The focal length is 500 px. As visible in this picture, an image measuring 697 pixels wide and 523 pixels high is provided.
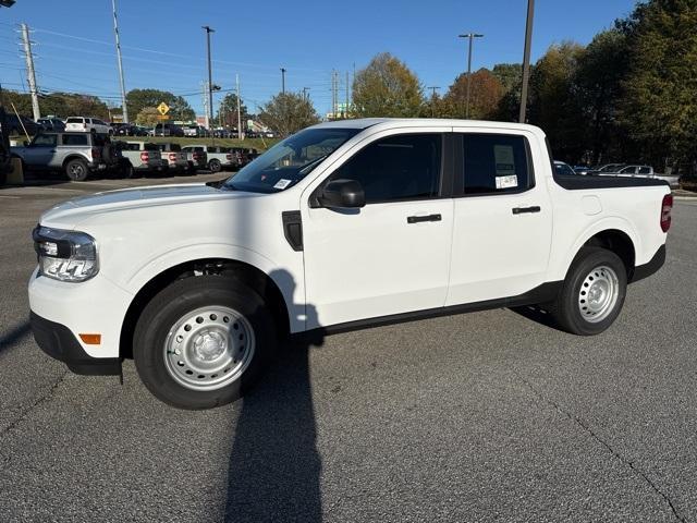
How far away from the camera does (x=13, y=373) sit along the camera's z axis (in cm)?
367

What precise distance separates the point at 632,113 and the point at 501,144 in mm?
30955

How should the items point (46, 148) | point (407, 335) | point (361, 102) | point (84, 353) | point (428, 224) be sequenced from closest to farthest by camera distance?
point (84, 353)
point (428, 224)
point (407, 335)
point (46, 148)
point (361, 102)

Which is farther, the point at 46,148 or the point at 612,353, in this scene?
the point at 46,148

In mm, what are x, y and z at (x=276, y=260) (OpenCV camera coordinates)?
(-464, -3, 3217)

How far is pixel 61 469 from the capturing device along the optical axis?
263cm

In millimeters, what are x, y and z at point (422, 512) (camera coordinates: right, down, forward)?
(345, 1178, 2355)

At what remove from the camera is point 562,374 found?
3820 mm

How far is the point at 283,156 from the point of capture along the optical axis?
402 centimetres

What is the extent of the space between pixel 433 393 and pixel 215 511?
1682 mm

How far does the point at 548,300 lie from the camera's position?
436 centimetres

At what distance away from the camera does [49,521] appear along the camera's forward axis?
2268mm

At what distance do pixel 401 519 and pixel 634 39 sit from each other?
38.9 m

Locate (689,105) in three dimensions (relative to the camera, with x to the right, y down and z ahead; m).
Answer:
(18.05, -8.26, 26.55)

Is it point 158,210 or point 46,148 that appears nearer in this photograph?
point 158,210

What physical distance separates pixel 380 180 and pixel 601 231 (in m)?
2.25

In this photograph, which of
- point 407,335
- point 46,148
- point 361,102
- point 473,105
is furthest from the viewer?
point 473,105

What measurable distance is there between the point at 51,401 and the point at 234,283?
4.82 feet

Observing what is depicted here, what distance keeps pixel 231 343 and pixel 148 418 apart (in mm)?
671

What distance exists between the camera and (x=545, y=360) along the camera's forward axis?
13.4 feet

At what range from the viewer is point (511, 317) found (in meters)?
5.09

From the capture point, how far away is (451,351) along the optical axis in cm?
422

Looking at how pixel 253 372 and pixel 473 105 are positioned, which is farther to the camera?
pixel 473 105
